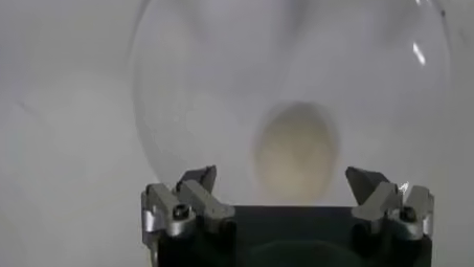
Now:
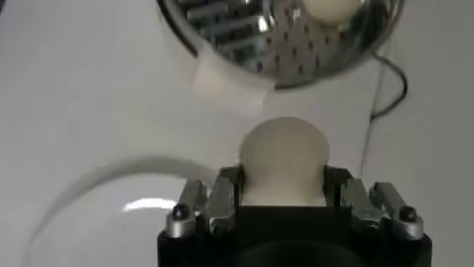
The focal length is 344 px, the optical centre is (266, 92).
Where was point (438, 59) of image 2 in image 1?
out of view
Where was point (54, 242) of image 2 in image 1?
[168, 27]
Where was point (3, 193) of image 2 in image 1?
out of view
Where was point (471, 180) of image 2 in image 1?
out of view
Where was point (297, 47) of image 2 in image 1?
out of view
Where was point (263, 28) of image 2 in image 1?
out of view
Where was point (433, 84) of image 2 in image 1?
out of view
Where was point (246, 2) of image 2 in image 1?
out of view
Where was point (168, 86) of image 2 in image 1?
out of view
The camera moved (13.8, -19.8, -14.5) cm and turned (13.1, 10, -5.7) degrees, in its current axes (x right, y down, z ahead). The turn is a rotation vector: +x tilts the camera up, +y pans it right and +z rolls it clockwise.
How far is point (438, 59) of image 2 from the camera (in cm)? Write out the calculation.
Match in image 1: out of view, so can't triangulate
Depth: about 67.7 cm
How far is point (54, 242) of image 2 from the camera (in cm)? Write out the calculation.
Match in image 1: (168, 27)
Lens distortion: small
With the camera's turn undone = (168, 27) rotated by (-13.1, -10, 5.7) degrees = (105, 92)
Parallax in y = 92 - 242 = -150 px
Pixels from centre = 92 - 92 = 0 px
Depth = (focal length * move down - pixels from centre * move ahead) / parallax = (344 * (-19.8) - 0 * (-14.5)) / (-150) = (-6811.2 - 0) / (-150) = -6811.2 / (-150) = 45.4 cm
